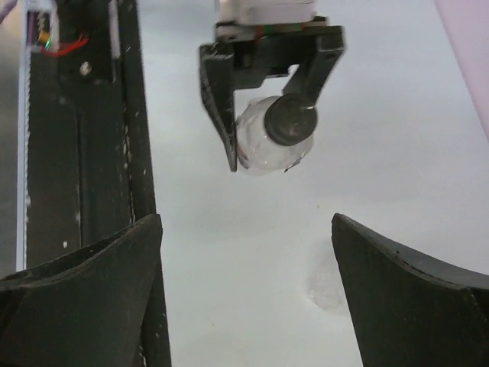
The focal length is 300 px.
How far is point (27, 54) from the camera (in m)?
0.413
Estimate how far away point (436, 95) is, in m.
0.638
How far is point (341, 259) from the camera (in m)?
0.131
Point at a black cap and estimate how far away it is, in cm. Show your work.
Position in the image: (291, 118)
Edge pixels: (271, 139), (308, 102)
Apparent span = √((308 - 271)² + (139 - 102)²) = 52 px
True span ≈ 3.2 cm
Distance from the camera = focal length · true span / apparent span = 300 · 3.2 / 52 = 18.5 cm
